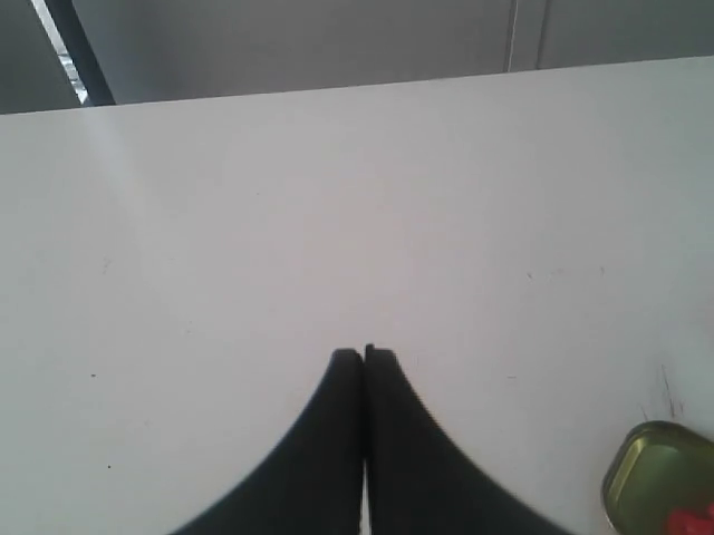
| the gold lid at pixel column 649, row 473 distance to camera | 0.315 metres. |
| the surface at column 250, row 110/the surface at column 267, row 265 farther from lens | The surface at column 250, row 110. |
| foreground pick, the surface at column 106, row 211 vs the surface at column 523, row 426 | The surface at column 523, row 426. |
